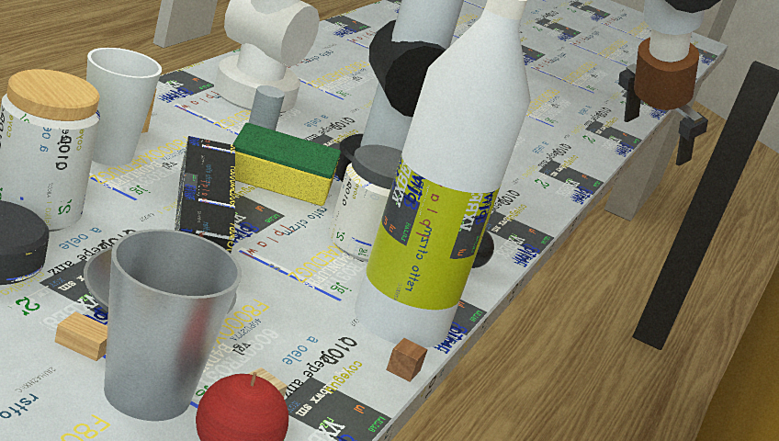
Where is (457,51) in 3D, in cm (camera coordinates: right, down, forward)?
(5.4, -13.4, 93.5)

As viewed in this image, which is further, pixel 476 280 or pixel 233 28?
pixel 233 28

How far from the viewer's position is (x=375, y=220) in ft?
3.648

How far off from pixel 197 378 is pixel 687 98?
2.261 ft

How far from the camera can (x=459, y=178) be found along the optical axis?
950 millimetres

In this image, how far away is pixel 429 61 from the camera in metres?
1.207

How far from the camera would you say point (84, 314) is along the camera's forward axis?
0.930 meters

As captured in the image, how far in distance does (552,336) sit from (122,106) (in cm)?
175.2

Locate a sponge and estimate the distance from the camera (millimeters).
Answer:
(285, 163), 1200 millimeters

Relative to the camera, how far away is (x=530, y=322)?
274.9 centimetres

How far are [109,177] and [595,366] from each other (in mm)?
1721

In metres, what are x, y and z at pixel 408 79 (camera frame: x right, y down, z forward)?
(0.019, -0.146, 1.213)

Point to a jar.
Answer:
(48, 143)

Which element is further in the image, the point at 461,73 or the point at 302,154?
the point at 302,154

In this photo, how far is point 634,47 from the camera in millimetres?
2165

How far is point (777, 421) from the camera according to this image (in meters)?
1.002

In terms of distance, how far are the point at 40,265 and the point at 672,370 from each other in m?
2.039

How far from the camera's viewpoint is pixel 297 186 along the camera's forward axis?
3.969 ft

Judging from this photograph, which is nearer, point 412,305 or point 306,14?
point 412,305
